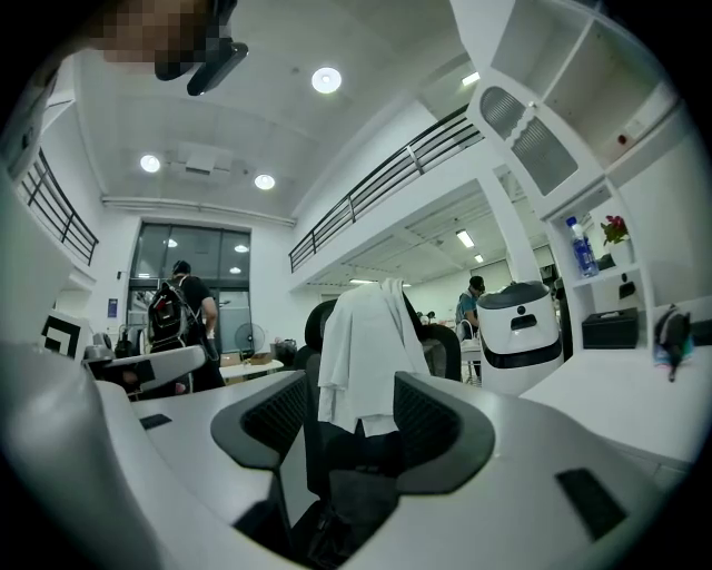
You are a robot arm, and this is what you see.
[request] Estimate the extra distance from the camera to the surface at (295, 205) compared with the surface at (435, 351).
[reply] about 4.308 m
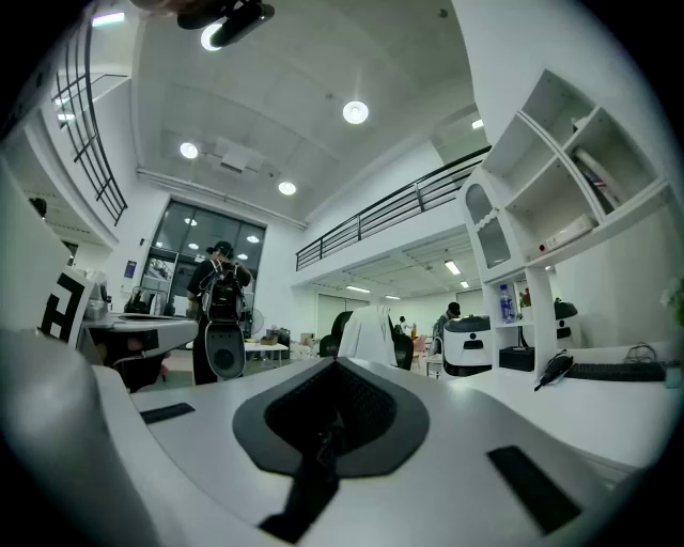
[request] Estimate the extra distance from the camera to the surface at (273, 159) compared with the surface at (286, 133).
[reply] about 0.654 m
